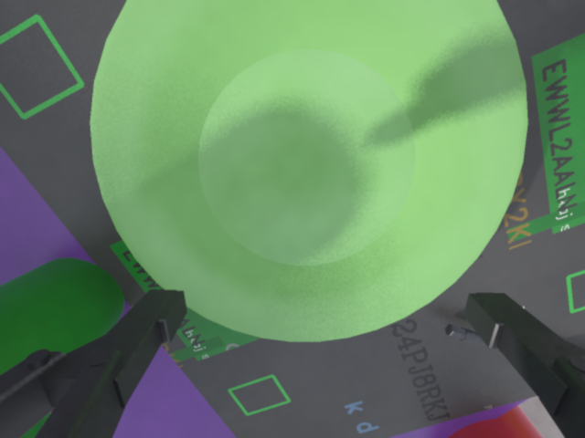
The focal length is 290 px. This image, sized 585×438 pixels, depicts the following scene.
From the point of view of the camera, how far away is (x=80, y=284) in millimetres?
160

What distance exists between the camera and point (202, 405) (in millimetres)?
227

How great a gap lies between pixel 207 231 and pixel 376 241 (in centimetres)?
9.8

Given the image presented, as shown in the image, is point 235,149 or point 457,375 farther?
point 457,375

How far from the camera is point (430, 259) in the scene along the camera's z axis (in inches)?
6.36

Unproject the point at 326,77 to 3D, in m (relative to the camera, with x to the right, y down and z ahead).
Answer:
(0.016, -0.068, 0.137)

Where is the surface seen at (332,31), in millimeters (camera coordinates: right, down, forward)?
(18, -84, 128)

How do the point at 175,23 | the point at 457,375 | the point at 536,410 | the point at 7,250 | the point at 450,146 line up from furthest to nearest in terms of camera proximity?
the point at 536,410 > the point at 457,375 > the point at 7,250 > the point at 450,146 > the point at 175,23

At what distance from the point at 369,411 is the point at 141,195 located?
23.4 cm

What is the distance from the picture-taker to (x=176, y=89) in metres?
0.13

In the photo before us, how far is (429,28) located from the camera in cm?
12.2

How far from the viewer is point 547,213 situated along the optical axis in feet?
0.55

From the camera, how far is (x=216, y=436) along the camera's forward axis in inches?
9.49

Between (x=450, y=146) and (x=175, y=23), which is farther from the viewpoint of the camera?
(x=450, y=146)

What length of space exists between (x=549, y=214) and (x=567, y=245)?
2.7 centimetres

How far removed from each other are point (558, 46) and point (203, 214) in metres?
0.20

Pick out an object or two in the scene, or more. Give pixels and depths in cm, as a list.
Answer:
- plate (308, 153): 15.0 cm

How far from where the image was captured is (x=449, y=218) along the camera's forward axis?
154 mm
